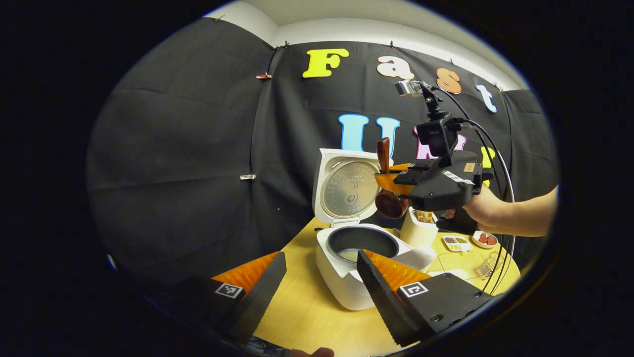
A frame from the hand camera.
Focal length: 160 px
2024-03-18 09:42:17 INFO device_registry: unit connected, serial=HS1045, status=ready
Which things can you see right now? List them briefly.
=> I can see an open white rice cooker, a brown spoon, a handheld gripper, a person's arm, a wooden table, a black curtain and colorful letters.
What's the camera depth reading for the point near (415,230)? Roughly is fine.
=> The camera is 0.48 metres from the point near (415,230).
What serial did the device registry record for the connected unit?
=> The recorded serial is HS1045.
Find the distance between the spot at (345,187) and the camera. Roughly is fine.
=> Maybe 0.44 metres.
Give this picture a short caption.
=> Handheld gripper with spoon over a tabletop
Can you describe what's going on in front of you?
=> A white appliance with its lid open sits on a yellowish wooden table, in front of a black cloth backdrop decorated with colorful letters. On the right, a person's arm is holding a black and orange gripper with a reddish-brown spoon. Two black and orange jaws reach in from the bottom of my view.
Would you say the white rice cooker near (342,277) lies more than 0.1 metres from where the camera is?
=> Yes.
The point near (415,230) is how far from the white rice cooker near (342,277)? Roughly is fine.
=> I'd say 0.37 metres.
